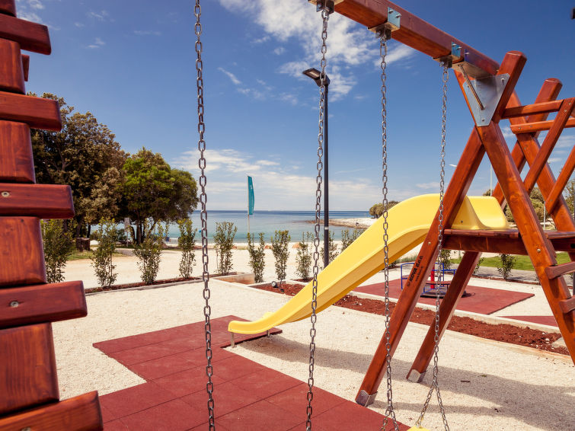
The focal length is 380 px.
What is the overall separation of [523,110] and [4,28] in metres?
4.50

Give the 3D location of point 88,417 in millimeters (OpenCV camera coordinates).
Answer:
(-705, 717, 1365)

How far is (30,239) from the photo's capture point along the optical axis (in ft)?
4.60

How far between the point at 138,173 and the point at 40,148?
846 centimetres

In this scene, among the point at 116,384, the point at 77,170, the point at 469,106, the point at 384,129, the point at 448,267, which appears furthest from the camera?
the point at 77,170

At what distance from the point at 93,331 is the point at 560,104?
8.35 m

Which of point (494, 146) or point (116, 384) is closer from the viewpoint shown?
point (494, 146)

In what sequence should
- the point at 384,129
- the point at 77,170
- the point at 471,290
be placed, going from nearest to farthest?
1. the point at 384,129
2. the point at 471,290
3. the point at 77,170

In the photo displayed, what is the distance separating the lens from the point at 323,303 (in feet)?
17.0

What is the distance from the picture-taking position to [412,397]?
15.9 ft

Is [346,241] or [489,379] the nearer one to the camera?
[489,379]

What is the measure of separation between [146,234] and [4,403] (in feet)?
42.3

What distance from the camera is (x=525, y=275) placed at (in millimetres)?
14219

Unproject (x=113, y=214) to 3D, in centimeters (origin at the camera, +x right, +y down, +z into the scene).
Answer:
(-1301, -9, 2883)

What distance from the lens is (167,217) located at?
3644cm

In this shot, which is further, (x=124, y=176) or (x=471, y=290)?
(x=124, y=176)

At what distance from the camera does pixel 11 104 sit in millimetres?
1440

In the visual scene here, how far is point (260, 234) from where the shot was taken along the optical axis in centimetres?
1299

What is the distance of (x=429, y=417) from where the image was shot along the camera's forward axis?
14.2ft

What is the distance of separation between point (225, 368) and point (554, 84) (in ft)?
18.8

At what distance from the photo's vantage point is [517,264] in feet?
55.3

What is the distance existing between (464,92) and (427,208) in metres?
1.34

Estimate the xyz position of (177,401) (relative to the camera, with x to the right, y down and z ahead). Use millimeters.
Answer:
(-1289, 2189, 4523)
